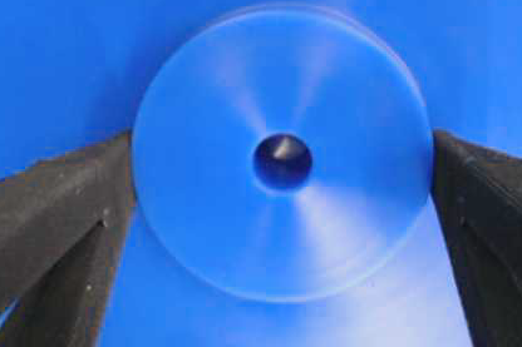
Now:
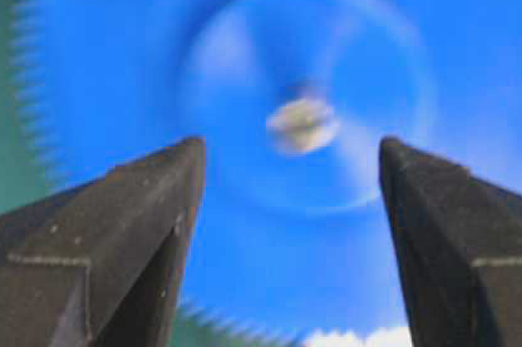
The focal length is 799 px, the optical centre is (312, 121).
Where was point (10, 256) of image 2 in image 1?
on the gripper
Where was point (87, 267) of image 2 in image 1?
on the gripper
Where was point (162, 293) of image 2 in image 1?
on the gripper
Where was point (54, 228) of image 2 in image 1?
on the gripper
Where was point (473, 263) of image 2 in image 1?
on the gripper
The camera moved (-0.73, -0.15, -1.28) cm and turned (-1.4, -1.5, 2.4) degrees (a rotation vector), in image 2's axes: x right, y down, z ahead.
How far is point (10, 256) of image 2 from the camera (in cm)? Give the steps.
In image 1: it moves with the camera, so can't triangulate
Estimated depth ≈ 9.6 cm
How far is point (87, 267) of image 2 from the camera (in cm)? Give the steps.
In image 1: it moves with the camera, so can't triangulate
Estimated depth ≈ 9.5 cm
